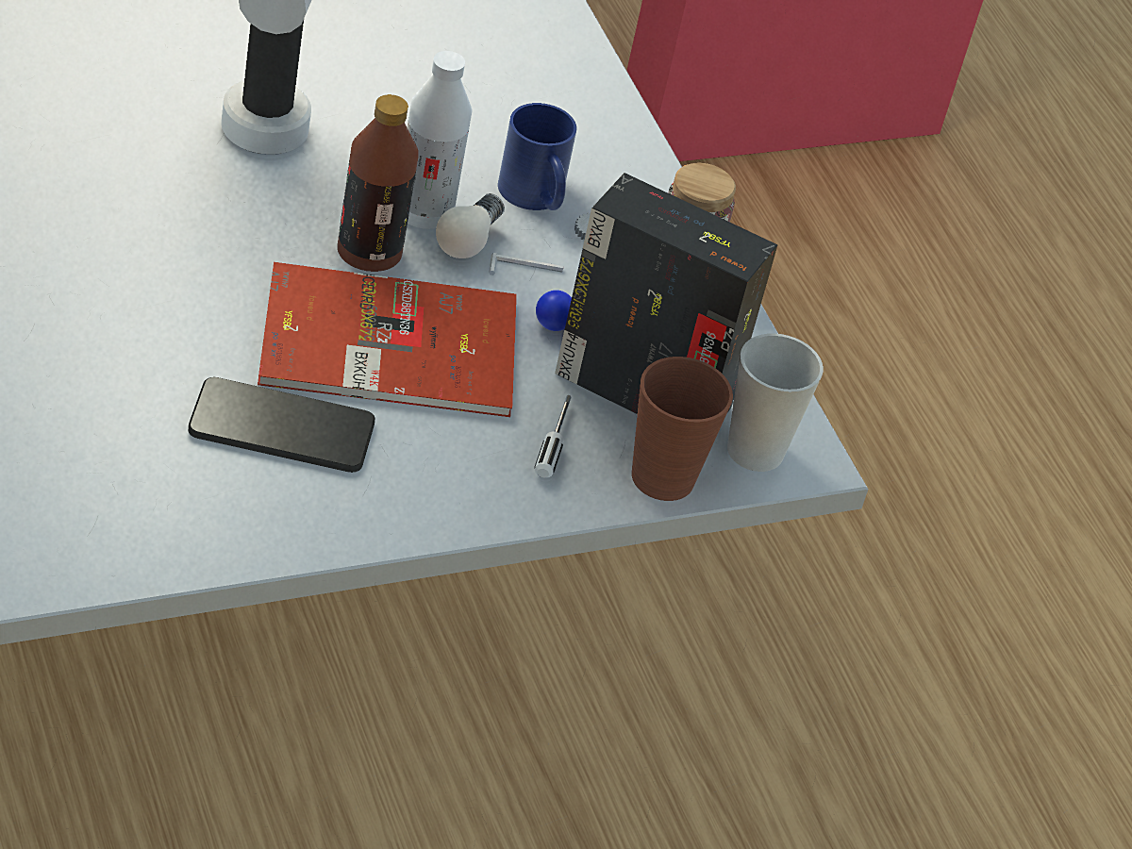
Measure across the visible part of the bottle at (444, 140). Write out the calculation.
Real size ≈ 5.2 cm
Opposite edges: (411, 135), (465, 144)
Apparent size = sqrt((465 - 411)^2 + (144 - 135)^2) = 55 px
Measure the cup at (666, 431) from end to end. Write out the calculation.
Real size ≈ 12.9 cm
Opposite edges: (640, 491), (699, 360)
Apparent size = sqrt((699 - 640)^2 + (491 - 360)^2) = 144 px
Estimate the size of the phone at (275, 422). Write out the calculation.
Real size ≈ 15.7 cm
Opposite edges: (195, 405), (368, 443)
Apparent size = sqrt((368 - 195)^2 + (443 - 405)^2) = 177 px
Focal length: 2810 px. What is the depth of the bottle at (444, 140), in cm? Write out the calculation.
Distance = focal length * real size / apparent size = 2810 * 5.2 / 55 = 265.7 cm
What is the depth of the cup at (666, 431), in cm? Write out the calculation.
Distance = focal length * real size / apparent size = 2810 * 12.9 / 144 = 251.7 cm
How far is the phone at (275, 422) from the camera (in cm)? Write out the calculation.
Distance = focal length * real size / apparent size = 2810 * 15.7 / 177 = 249.2 cm
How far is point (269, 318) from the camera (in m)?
2.590
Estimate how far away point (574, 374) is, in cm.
260.5
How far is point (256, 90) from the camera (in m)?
2.743
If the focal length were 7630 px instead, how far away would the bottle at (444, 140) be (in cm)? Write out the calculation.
Distance = focal length * real size / apparent size = 7630 * 5.2 / 55 = 721.4 cm
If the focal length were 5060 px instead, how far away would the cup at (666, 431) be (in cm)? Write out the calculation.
Distance = focal length * real size / apparent size = 5060 * 12.9 / 144 = 453.3 cm
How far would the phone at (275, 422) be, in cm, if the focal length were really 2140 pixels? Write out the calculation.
Distance = focal length * real size / apparent size = 2140 * 15.7 / 177 = 189.8 cm
